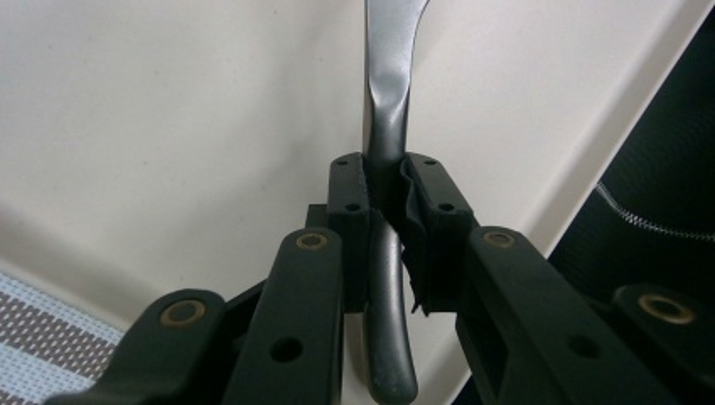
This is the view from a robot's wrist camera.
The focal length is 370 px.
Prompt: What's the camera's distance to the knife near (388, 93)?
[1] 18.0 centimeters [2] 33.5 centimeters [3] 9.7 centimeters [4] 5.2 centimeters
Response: [3] 9.7 centimeters

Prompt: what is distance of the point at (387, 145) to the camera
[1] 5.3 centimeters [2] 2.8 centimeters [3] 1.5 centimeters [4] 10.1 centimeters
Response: [4] 10.1 centimeters

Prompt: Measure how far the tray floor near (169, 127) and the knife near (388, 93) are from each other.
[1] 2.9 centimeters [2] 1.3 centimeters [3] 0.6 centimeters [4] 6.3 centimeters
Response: [4] 6.3 centimeters

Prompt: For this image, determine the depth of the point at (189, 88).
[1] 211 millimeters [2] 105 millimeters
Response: [2] 105 millimeters

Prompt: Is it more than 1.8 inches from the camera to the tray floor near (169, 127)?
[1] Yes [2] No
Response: [1] Yes

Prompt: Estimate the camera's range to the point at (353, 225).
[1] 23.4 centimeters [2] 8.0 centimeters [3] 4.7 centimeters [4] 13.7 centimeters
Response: [2] 8.0 centimeters

